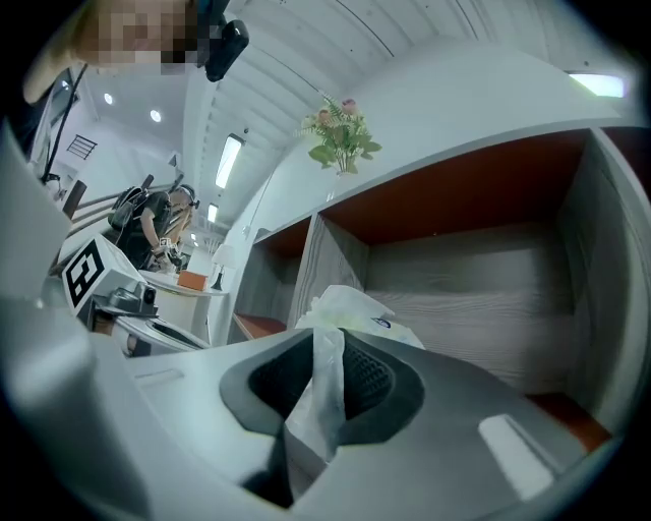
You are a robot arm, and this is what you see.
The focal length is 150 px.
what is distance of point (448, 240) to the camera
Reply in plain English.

Measured from the camera, point (448, 240) is 182 millimetres away.

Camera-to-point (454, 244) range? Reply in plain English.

The z-distance from the camera to point (454, 244) is 174 millimetres.

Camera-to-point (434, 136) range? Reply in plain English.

Relative to the camera, point (434, 136) sits at a depth of 239 millimetres.

